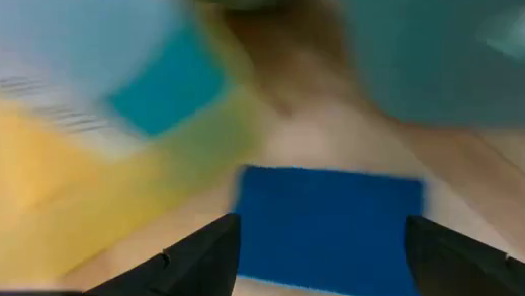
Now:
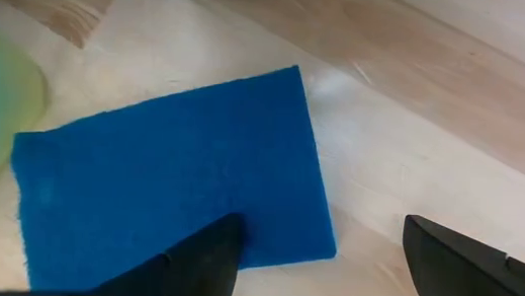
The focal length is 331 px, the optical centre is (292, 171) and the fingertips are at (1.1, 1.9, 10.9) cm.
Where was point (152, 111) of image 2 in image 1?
[328, 174]
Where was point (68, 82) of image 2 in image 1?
[274, 141]
